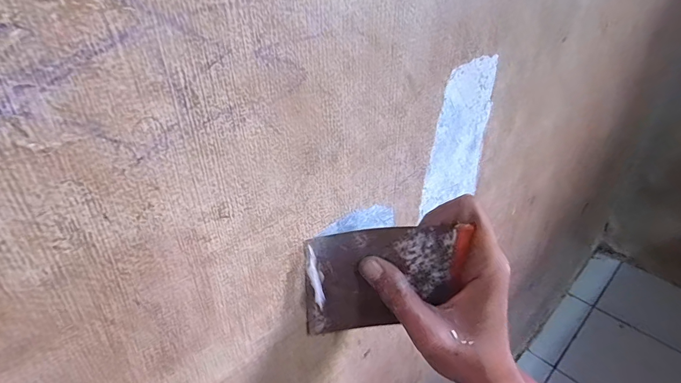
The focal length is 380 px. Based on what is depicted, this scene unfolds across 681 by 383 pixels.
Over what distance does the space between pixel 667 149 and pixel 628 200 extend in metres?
0.229

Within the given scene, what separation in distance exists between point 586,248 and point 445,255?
4.496 ft

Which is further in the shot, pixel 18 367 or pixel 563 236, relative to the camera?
pixel 563 236

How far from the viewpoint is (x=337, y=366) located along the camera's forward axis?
0.313m

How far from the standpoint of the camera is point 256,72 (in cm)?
15.6

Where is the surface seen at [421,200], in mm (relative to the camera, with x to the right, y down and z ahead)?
(65, 8, 306)

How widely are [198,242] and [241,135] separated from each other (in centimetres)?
5.1

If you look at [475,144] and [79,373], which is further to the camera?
[475,144]

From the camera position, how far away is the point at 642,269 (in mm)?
1405

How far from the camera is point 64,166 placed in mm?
121

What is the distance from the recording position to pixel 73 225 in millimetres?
129

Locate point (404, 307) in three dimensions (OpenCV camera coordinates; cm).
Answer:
(3.8, 6.9, 22.6)

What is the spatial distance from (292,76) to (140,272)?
0.103 m

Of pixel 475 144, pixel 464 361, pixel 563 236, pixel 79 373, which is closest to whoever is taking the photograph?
pixel 79 373

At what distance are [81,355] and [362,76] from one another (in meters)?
0.176

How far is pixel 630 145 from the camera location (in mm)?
1230

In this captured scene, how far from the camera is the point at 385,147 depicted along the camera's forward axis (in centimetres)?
24.1

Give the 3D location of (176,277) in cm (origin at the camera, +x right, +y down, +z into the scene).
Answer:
(-7.1, 3.7, 16.6)

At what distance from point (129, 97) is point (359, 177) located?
136 millimetres

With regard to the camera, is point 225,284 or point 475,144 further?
point 475,144

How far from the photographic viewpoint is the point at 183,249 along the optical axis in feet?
0.535

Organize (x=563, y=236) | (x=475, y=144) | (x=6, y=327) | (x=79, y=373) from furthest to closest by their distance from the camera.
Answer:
1. (x=563, y=236)
2. (x=475, y=144)
3. (x=79, y=373)
4. (x=6, y=327)

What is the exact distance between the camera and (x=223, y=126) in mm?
155
